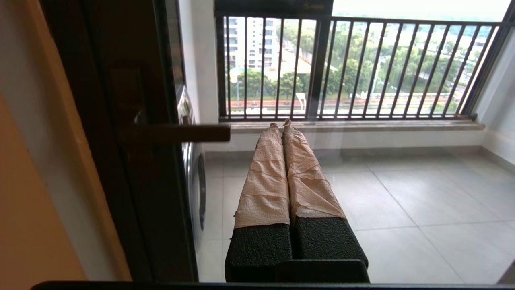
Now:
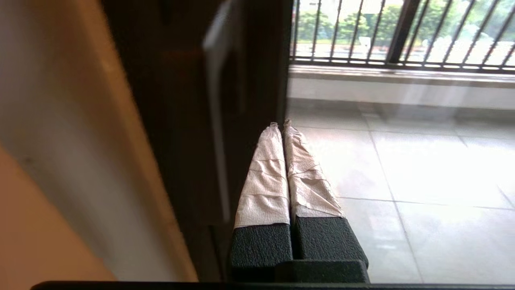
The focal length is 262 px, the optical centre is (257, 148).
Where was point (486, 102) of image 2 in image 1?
[387, 142]
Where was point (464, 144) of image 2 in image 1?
[377, 178]
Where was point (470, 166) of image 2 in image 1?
[382, 195]
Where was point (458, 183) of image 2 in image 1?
[374, 210]
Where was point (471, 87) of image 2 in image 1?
[374, 131]
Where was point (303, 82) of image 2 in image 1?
[239, 137]
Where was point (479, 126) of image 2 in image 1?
[385, 162]
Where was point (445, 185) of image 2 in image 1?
[364, 213]
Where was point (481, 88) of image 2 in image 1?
[380, 132]
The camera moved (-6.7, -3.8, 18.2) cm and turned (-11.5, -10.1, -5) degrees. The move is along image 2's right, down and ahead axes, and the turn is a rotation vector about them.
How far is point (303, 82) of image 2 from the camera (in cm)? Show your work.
Match in image 1: (239, 137)
Lens distortion: small
With the camera's turn undone = (239, 137) rotated by (11.5, 10.1, 5) degrees = (289, 83)
Shift in x = 289 - 303 = -14 px
Pixels from centre = 289 - 257 = 32 px
Depth = (focal length * move right - pixels from centre * move ahead) / shift = (262 * (-6.7) - 32 * 18.2) / (-14) = (-1755.4 - 582.4) / (-14) = -2337.8 / (-14) = 167.0 cm
